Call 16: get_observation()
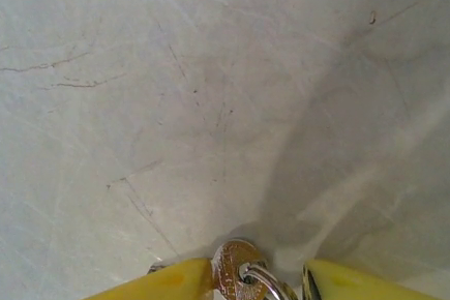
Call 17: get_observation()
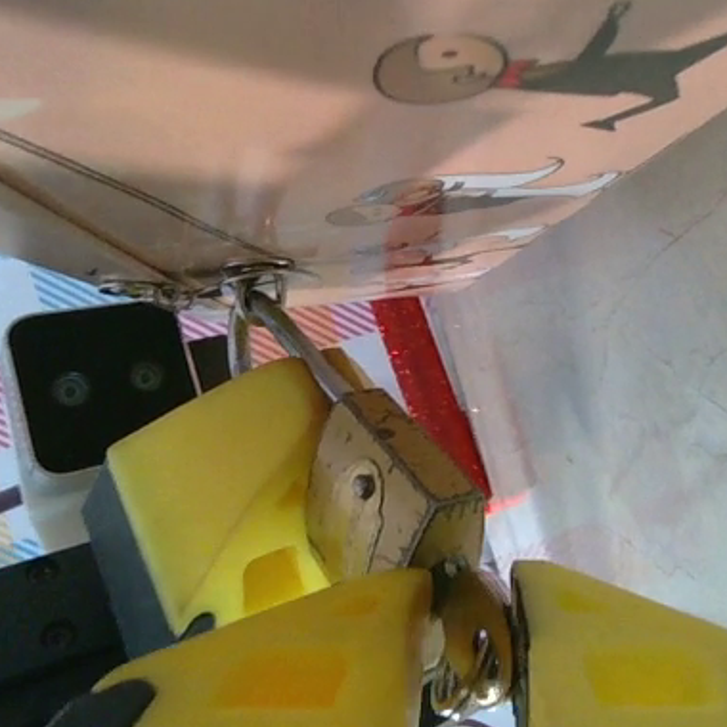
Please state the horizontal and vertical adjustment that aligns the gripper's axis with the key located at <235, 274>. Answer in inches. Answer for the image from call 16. Left by 0.2 in, up by 0.0 in
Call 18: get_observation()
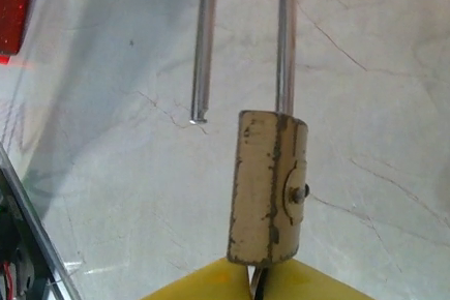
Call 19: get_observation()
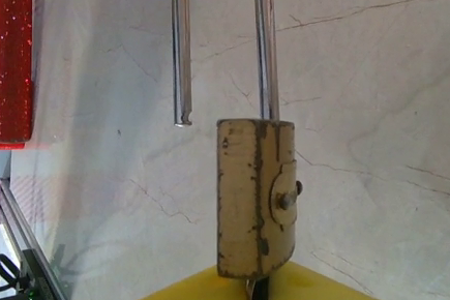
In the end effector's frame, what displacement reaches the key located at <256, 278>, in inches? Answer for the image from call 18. Left by 0.0 in, up by 0.4 in, back by 0.4 in
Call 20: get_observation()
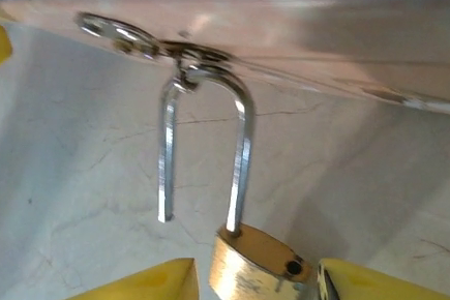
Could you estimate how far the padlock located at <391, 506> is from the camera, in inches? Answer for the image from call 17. 4.0 in
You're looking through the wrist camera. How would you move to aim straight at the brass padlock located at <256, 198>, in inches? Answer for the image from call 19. Left by 0.0 in, up by 1.2 in
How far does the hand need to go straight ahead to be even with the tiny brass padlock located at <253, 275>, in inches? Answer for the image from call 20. 0.7 in
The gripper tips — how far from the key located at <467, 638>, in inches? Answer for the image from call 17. 0.2 in
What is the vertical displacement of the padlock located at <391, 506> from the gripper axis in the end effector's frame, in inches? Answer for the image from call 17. Up by 0.2 in
